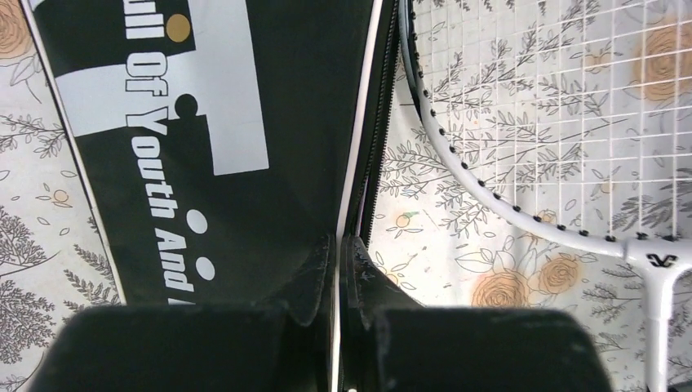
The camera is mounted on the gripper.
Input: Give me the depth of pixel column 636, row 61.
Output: Maybe 201 mm.
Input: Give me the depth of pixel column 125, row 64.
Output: Maybe 175 mm.
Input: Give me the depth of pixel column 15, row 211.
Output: Maybe 198 mm.
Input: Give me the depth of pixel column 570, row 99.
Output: Maybe 204 mm.
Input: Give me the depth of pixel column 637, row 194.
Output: Maybe 222 mm.
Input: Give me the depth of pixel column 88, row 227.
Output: Maybe 203 mm.
